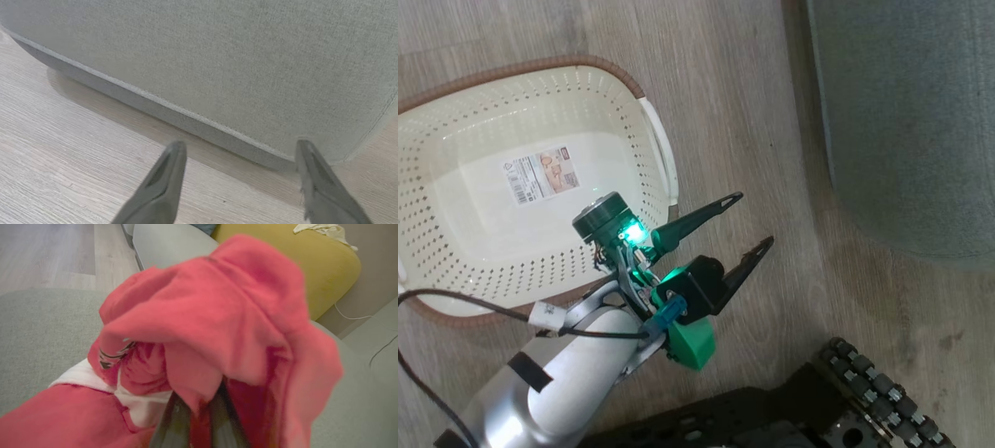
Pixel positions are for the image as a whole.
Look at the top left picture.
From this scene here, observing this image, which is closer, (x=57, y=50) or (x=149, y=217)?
(x=149, y=217)

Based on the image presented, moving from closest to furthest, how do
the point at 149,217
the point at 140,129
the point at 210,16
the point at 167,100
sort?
the point at 149,217 → the point at 210,16 → the point at 167,100 → the point at 140,129

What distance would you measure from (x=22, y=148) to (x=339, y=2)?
0.460 meters

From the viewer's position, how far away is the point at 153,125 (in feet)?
1.585

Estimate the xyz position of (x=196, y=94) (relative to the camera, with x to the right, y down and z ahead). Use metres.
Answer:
(-0.003, -0.020, 0.315)

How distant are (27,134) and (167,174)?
0.438 metres

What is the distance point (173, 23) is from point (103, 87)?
192 mm

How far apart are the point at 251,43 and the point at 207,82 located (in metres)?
0.071

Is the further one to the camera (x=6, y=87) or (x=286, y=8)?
(x=6, y=87)

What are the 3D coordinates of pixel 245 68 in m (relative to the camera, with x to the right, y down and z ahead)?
(0.043, -0.041, 0.259)

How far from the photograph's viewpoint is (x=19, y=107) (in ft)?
1.634

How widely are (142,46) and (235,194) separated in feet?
0.793

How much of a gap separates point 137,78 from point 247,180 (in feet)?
0.715

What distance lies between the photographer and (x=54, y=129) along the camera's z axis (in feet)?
1.547

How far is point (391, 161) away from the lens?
1.486 ft

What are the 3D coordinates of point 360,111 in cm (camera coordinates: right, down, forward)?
(15.3, -0.1, 24.5)

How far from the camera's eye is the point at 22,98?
512 millimetres

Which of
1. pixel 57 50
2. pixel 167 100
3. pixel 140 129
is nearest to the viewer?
pixel 167 100

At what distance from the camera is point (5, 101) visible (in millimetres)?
505

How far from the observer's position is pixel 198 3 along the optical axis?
24.3cm

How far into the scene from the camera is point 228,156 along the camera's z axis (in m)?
0.448

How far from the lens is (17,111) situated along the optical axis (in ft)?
1.618
